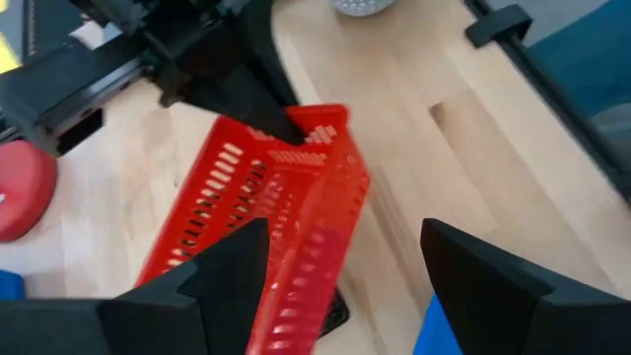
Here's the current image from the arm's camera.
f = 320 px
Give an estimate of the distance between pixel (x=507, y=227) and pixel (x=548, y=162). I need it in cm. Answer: roughly 6.7 cm
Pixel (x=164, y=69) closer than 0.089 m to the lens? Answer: no
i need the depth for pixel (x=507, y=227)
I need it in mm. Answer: roughly 262 mm
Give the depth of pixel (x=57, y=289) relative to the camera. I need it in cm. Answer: roughly 38.6 cm
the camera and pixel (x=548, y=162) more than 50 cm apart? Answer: no
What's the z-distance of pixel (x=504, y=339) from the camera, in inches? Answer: roughly 2.6 in
